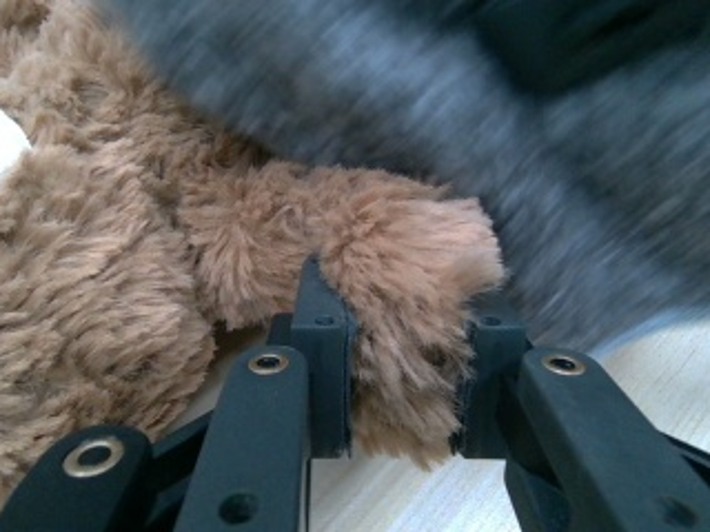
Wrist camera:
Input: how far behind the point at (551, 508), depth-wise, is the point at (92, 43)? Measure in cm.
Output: 3.9
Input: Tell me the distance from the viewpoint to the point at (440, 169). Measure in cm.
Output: 9.0
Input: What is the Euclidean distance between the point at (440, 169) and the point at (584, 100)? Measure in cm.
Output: 3.3
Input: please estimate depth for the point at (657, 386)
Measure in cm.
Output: 17.9
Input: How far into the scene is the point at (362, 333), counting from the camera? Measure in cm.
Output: 7.9
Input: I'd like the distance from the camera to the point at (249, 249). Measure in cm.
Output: 9.2
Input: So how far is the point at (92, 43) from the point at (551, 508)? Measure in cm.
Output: 11.9
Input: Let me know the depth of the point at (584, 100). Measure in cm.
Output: 9.5
